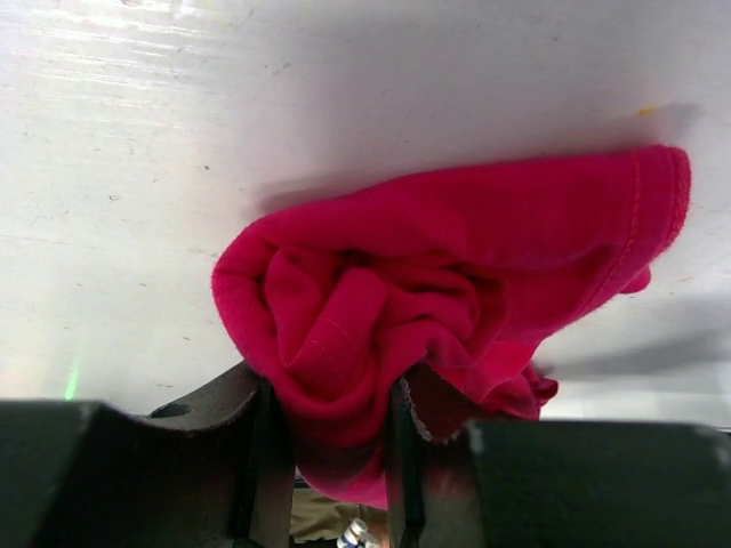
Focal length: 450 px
[INFO] the surface at (619, 126) z-depth: 96mm
[INFO] the surface at (452, 271) z-depth: 116mm
[INFO] the surface at (136, 164) z-depth: 105mm
